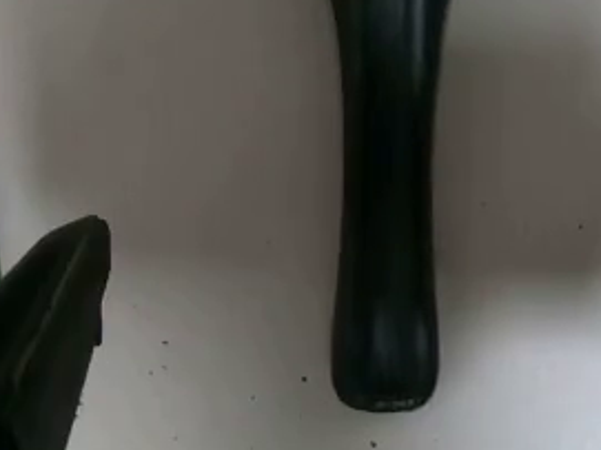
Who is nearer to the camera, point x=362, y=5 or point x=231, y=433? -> point x=362, y=5
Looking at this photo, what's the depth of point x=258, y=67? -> roughly 6.0 inches
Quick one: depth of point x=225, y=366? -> roughly 6.6 inches
